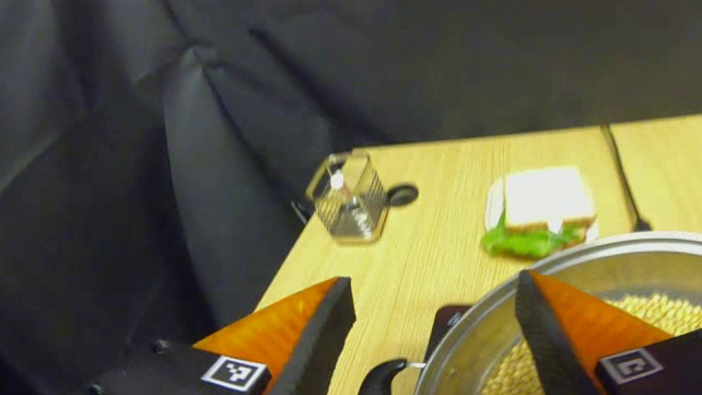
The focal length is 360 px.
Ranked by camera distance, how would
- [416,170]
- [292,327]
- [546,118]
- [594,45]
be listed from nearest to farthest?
[292,327] < [594,45] < [546,118] < [416,170]

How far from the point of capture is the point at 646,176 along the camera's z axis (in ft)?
1.45

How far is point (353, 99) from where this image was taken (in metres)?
0.66

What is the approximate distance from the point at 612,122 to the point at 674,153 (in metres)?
0.15

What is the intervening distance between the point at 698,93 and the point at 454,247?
0.55 m

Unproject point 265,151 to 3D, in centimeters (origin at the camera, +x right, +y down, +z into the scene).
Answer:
(-21.4, -12.0, 84.1)

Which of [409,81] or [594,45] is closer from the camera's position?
[594,45]

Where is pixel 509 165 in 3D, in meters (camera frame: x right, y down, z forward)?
(0.295, -0.061, 0.607)

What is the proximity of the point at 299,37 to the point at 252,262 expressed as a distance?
0.61m

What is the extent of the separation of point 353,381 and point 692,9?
810mm

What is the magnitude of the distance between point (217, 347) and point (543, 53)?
22.81 inches

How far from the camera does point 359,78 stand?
0.62m

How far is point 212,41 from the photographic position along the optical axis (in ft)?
2.17

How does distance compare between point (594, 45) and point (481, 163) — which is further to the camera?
point (481, 163)

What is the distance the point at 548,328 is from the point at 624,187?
1.734 feet

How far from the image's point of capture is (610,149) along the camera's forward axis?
51.9 centimetres

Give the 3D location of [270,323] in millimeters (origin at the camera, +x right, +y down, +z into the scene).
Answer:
(-29, 50, 113)

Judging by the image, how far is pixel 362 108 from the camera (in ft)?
2.23

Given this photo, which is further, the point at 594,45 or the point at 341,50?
the point at 341,50

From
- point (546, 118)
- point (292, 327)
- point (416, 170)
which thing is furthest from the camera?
point (416, 170)

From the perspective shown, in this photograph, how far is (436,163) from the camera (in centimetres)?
69.3

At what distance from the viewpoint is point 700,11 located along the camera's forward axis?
0.26 metres

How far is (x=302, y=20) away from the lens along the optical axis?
0.56 m
